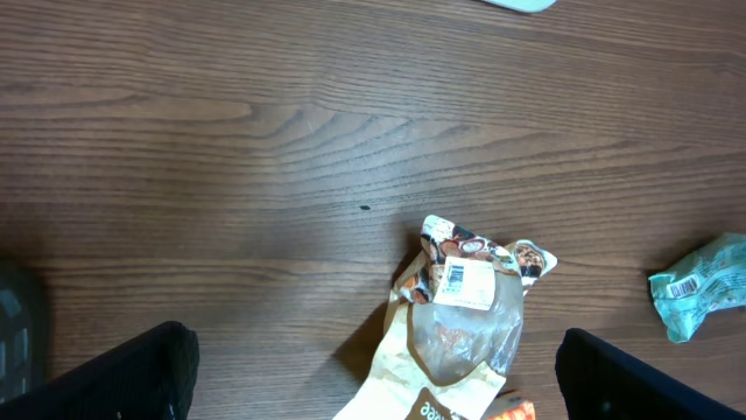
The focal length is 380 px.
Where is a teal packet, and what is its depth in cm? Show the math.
Location: (697, 287)
Endpoints: (689, 255), (720, 309)
Size in the image = sqrt((720 - 689)^2 + (309 - 255)^2) = 62 px
True size ≈ 6.4 cm
Depth = focal length * true size / size in the image = 380 * 6.4 / 62 = 39.2 cm
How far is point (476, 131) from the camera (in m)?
0.34
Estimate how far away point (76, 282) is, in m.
0.28
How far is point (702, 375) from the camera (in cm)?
41.9
